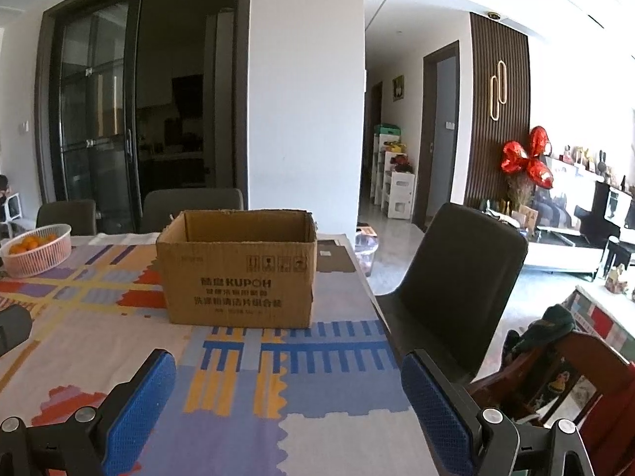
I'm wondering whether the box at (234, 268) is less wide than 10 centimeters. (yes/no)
no

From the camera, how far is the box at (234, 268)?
approximately 41.9 centimeters

